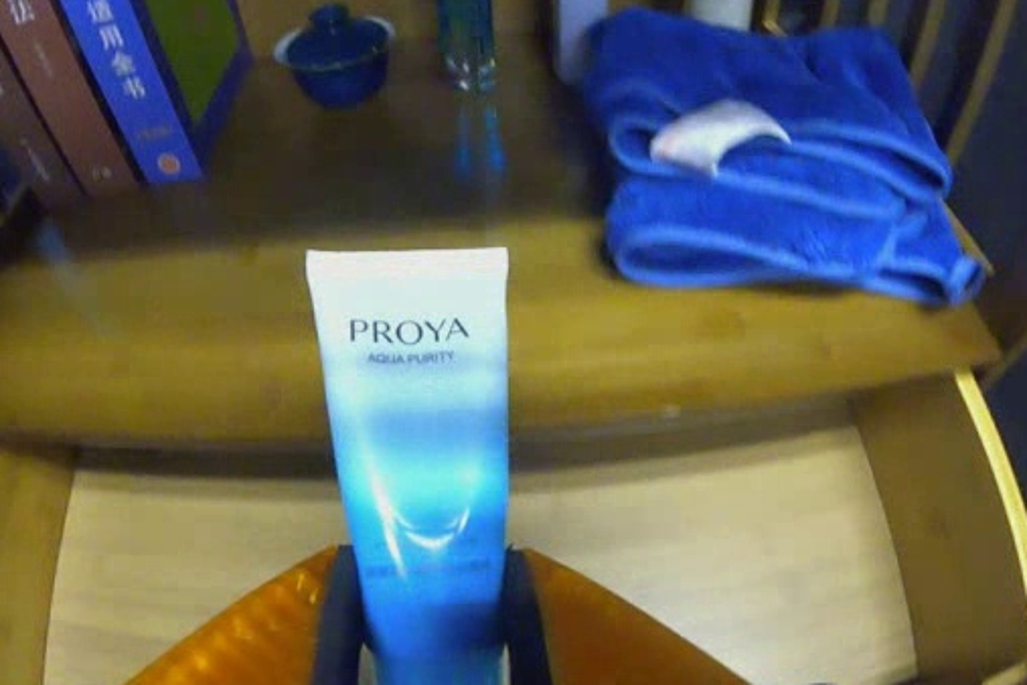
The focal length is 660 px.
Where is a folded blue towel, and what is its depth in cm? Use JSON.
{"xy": [764, 153], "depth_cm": 24.2}
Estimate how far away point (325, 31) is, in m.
0.38
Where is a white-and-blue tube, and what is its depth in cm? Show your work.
Position in the image: (416, 446)
Edges: (339, 490), (509, 486)
Apparent size = sqrt((509 - 339)^2 + (490 - 486)^2) = 170 px
Physical size ≈ 3.4 cm
Depth = focal length * physical size / apparent size = 660 * 3.4 / 170 = 13.2 cm
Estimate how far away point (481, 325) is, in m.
0.12
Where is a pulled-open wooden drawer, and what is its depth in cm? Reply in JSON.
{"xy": [746, 548], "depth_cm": 29.5}
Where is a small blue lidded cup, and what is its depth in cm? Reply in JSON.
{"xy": [337, 53], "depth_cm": 37.5}
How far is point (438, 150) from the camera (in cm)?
37.0
